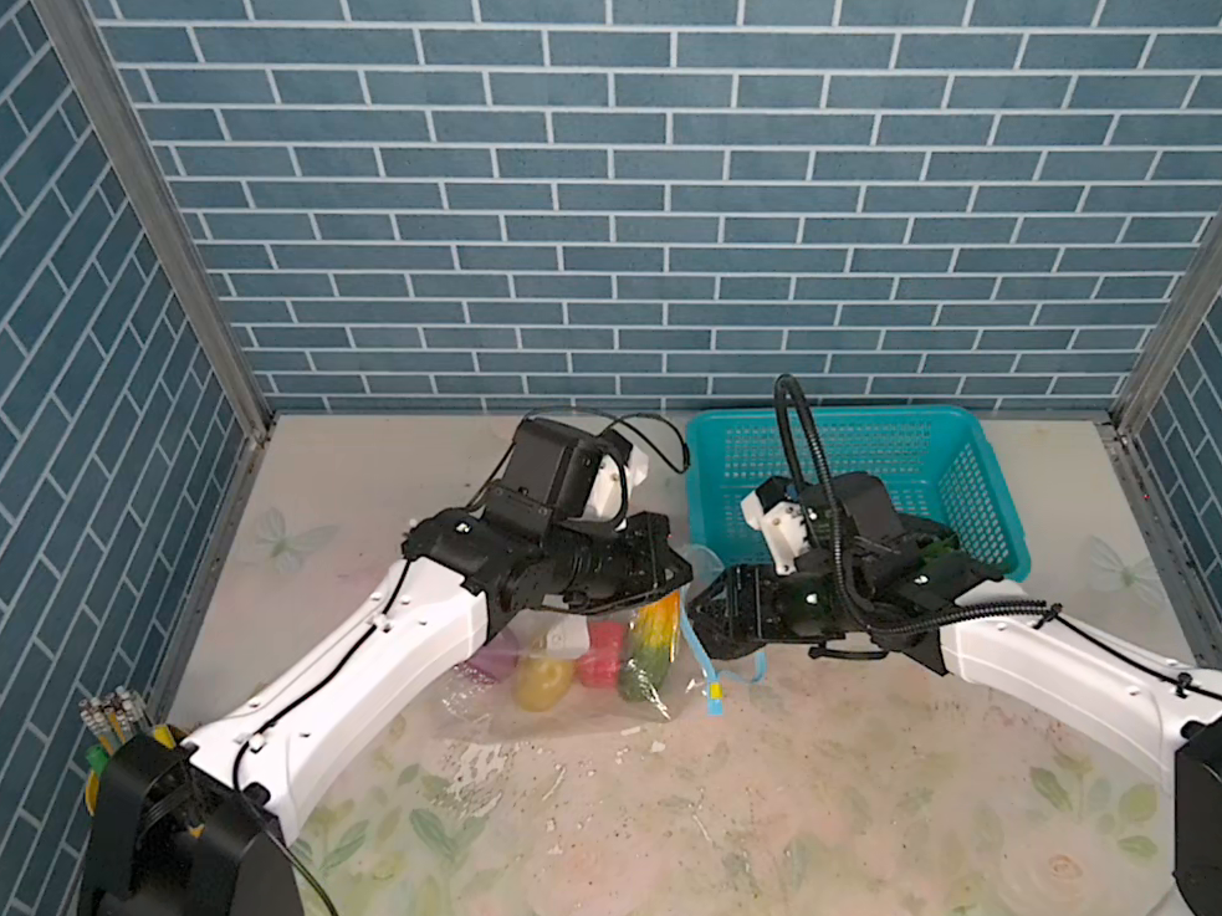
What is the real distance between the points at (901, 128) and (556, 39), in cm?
36.4
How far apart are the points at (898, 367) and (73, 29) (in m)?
0.97
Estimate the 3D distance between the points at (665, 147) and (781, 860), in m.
0.73
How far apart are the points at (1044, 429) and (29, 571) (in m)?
1.17
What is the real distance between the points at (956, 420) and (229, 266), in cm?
88.6
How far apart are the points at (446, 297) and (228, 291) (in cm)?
26.5
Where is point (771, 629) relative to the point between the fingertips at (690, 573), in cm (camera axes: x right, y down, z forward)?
6.8, 4.5, -3.1
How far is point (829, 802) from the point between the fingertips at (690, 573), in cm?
29.1
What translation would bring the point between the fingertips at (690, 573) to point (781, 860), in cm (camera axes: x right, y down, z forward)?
8.8, 27.6, 5.6
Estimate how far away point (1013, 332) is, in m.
1.17
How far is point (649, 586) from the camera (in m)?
0.70
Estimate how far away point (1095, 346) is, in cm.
118.7
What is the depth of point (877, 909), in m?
0.84
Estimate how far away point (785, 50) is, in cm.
89.2
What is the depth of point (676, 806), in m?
0.90
